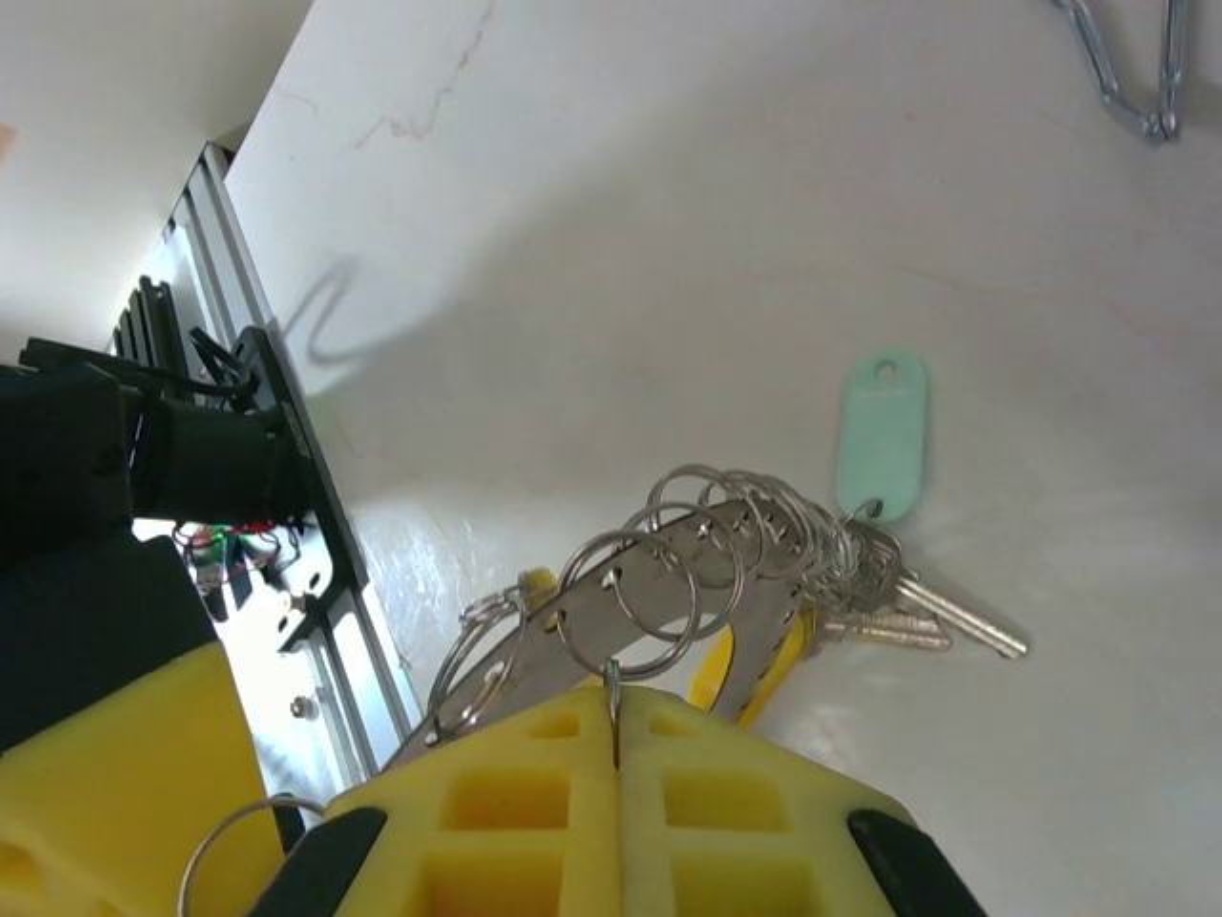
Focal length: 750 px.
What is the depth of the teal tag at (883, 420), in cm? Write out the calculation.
Actual span ≈ 4.6 cm
Edge pixels: (876, 520), (889, 353)
Span in the image = √((889 − 876)² + (520 − 353)²) = 168 px
Distance = focal length × actual span / span in the image = 750 × 4.6 / 168 = 20.5 cm
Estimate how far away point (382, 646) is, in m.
0.34
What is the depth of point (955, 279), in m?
0.20
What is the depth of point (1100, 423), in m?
0.17
